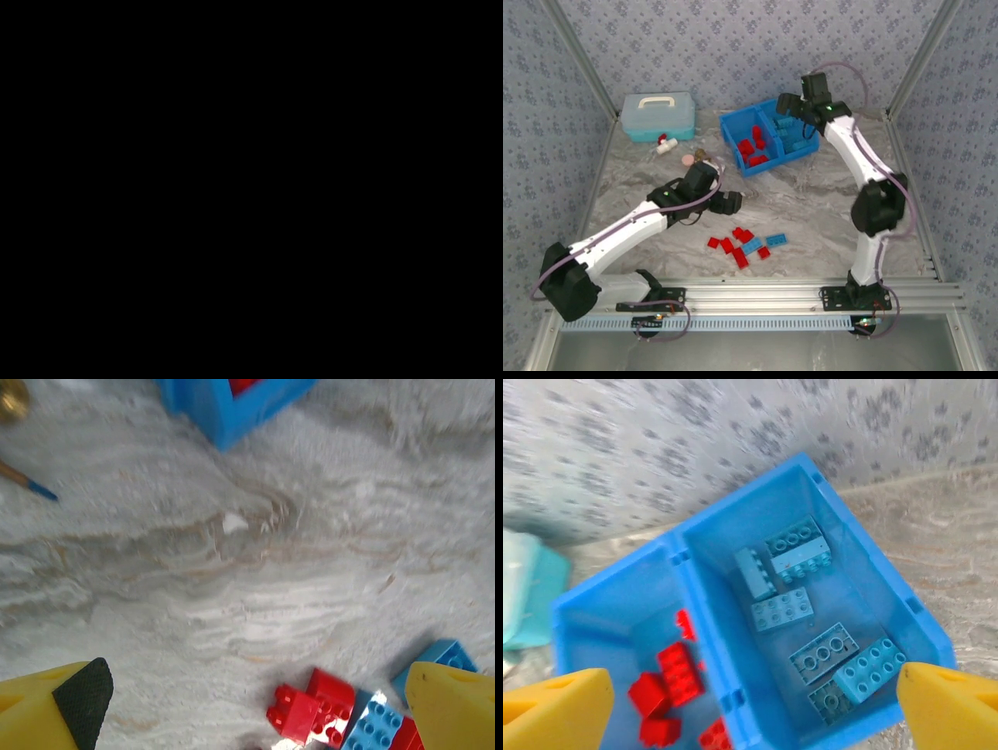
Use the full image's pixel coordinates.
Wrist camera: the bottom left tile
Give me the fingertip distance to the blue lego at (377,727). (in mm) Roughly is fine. 188 mm.
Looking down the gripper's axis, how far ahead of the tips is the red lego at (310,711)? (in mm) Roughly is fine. 77 mm.
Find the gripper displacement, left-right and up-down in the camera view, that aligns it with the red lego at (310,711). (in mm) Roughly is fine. 38 mm right, 111 mm down.
